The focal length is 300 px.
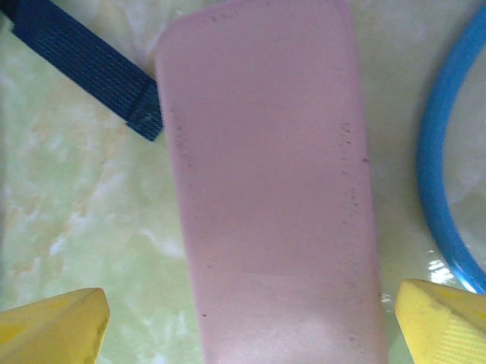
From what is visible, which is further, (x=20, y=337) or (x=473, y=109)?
(x=473, y=109)

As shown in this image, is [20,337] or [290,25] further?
[290,25]

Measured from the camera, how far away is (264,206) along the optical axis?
0.101m

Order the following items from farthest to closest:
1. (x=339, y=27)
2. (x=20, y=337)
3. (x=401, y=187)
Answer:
(x=401, y=187) → (x=339, y=27) → (x=20, y=337)

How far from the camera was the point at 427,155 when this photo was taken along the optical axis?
0.108 meters

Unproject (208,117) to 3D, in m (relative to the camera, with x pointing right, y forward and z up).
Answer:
(-0.013, 0.102, 0.022)

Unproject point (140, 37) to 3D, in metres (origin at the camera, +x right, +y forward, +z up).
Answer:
(-0.050, 0.139, 0.068)

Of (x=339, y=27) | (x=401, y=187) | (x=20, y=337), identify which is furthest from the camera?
(x=401, y=187)

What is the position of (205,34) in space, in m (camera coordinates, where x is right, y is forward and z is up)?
(-0.013, 0.099, 0.050)

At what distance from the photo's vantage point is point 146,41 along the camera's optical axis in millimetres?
138

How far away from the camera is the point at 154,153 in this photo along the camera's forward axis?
14.4 centimetres

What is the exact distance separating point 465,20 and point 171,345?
192 mm

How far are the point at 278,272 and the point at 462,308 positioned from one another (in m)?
0.052

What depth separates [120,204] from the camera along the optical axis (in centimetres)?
15.3

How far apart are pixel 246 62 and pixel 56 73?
0.118 metres

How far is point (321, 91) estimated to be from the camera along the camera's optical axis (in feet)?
0.299

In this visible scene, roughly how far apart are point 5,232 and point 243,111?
176 mm

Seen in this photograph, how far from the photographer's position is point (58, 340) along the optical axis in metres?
0.072

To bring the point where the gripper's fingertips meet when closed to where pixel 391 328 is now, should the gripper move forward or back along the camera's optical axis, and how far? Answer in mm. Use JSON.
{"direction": "forward", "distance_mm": 30}

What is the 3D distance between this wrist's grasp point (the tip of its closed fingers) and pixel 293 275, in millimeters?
18

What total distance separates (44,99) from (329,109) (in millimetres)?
153

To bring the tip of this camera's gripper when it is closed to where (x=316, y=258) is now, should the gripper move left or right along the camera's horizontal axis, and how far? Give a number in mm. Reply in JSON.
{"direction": "right", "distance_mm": 22}

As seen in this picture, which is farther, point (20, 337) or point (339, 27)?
point (339, 27)

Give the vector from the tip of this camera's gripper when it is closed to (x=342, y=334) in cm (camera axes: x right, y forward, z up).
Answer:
(3.1, 0.7, -1.5)

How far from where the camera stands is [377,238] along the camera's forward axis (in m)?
0.120

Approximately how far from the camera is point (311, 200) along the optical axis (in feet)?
0.315

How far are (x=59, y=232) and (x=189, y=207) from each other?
0.107 meters
